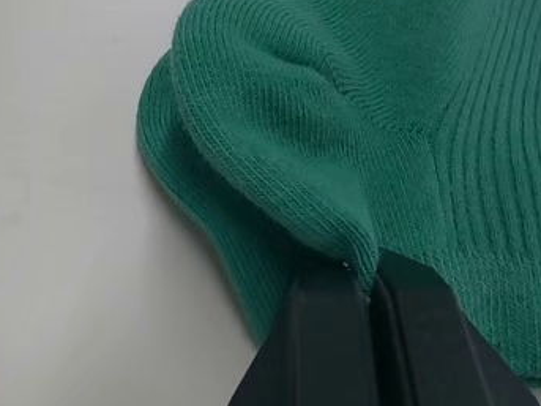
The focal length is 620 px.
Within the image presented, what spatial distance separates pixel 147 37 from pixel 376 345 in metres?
0.072

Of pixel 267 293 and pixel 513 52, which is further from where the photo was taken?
pixel 513 52

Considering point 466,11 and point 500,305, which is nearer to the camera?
point 500,305

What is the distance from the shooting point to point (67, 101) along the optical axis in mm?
107

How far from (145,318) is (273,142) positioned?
0.034m

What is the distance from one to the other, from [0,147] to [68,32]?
25 millimetres

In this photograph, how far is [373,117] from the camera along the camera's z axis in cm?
11.4

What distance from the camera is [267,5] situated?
0.355ft

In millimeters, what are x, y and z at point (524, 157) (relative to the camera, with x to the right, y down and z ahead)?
(51, -9, 122)

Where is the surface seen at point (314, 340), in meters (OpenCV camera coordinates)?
(0.005, 0.015, 0.069)

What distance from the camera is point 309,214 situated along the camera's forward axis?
0.292ft

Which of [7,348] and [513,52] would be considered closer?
[7,348]

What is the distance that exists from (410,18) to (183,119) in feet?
0.184

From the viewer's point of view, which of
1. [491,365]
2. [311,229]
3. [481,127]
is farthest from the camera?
[481,127]

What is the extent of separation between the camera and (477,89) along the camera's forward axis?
0.128 m

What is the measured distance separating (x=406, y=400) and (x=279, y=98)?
0.055 m

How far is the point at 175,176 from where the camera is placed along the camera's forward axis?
10.1 cm

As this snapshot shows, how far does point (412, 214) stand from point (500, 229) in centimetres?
1.9

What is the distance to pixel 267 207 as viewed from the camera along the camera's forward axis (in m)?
0.091

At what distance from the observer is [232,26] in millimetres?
103

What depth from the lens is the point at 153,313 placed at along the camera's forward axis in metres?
0.098

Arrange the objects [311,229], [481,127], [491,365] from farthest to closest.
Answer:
1. [481,127]
2. [311,229]
3. [491,365]

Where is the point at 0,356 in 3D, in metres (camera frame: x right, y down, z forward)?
(-0.039, 0.022, 0.090)
